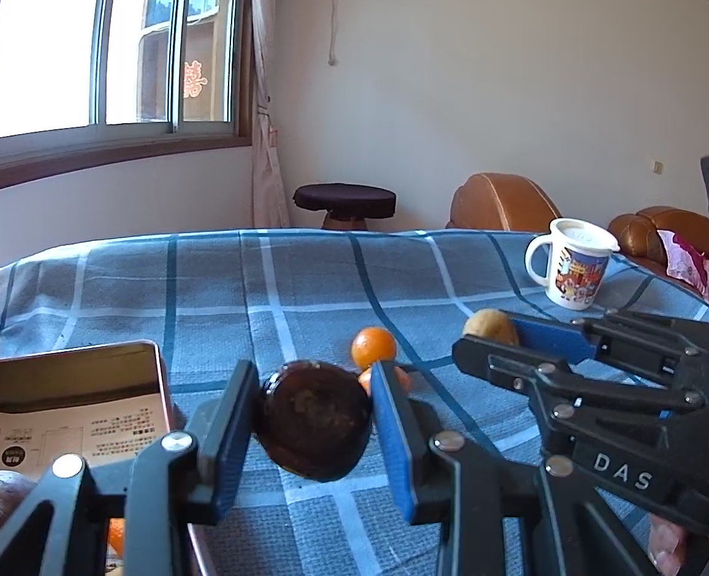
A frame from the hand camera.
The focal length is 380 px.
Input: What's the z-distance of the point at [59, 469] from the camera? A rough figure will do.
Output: About 0.06 meters.
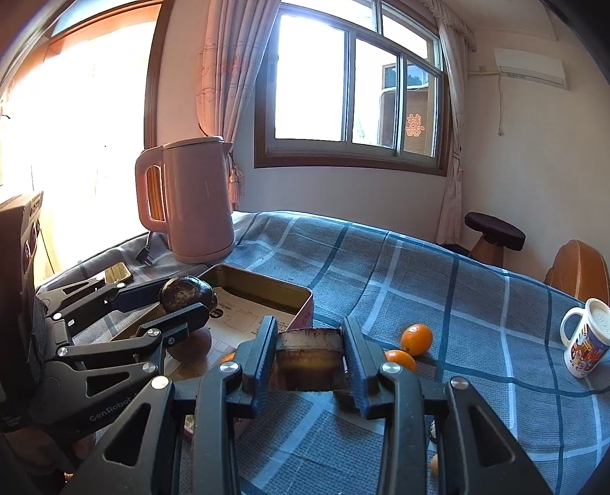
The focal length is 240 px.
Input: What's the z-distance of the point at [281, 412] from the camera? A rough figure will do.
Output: About 0.18 meters.
